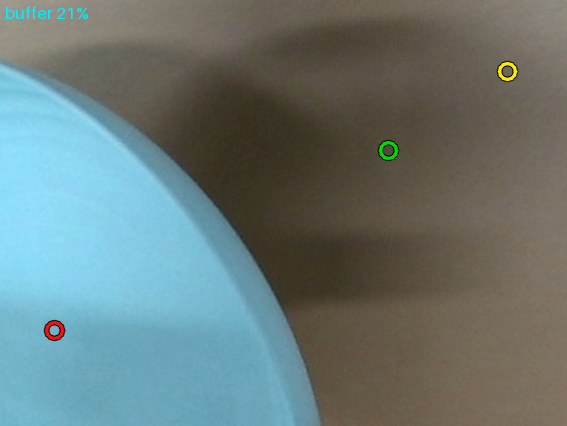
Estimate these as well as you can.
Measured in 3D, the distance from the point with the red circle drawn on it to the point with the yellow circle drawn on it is 0.187 m.
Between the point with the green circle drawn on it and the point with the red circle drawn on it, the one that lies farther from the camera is the point with the green circle drawn on it.
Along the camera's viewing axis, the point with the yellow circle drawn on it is 0.234 m out.
